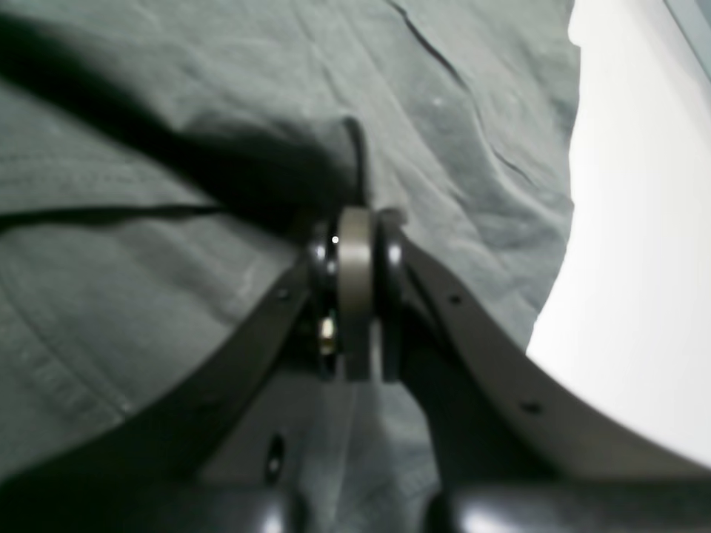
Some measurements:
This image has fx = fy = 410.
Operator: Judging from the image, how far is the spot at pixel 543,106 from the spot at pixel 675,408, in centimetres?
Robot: roughly 20.1 cm
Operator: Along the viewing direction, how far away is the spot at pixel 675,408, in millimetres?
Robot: roughly 246 mm
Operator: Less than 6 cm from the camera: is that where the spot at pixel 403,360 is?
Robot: no
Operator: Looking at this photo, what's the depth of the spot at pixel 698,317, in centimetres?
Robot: roughly 27.6 cm
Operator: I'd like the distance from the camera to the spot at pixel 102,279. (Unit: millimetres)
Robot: roughly 113 mm
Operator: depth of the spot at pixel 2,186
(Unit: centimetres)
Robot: roughly 10.5 cm
